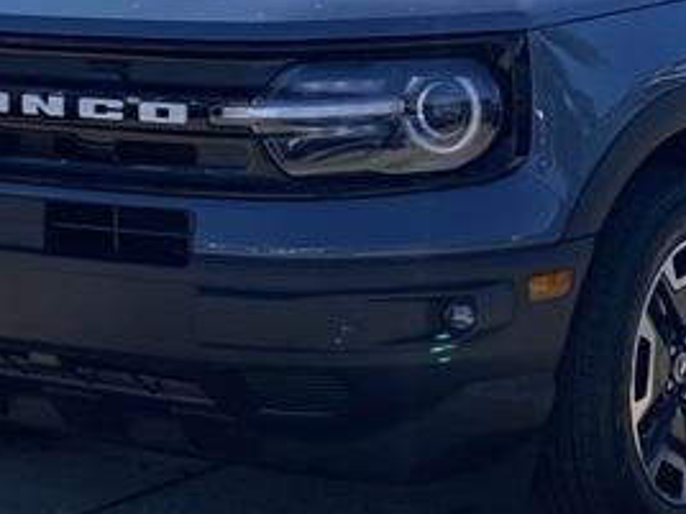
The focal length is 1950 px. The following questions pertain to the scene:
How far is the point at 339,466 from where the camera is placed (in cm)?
381

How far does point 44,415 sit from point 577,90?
130 cm

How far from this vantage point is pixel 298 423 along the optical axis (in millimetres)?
3775

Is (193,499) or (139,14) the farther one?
(193,499)

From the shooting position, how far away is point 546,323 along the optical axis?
377cm

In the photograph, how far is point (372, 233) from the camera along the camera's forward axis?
3629 millimetres

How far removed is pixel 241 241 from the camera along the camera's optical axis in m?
3.66

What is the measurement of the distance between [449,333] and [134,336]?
0.61m

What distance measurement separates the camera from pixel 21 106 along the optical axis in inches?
155

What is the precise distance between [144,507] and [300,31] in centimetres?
155

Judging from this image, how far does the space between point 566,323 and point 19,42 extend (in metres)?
1.23

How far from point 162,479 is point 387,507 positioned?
0.61 meters

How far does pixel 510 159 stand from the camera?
371 centimetres

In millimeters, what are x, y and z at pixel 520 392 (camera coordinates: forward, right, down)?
(3782, 344, 262)

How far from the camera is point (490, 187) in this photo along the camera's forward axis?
3.69 meters

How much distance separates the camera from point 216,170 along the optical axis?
3766 mm

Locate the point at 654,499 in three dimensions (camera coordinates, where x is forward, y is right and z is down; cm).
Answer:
(418, 66, 52)

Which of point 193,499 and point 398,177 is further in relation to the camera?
point 193,499

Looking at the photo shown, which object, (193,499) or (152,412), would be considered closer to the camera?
(152,412)

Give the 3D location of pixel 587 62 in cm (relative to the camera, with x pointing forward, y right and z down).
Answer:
(386, 49, -39)

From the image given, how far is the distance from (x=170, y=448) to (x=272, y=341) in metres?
0.46
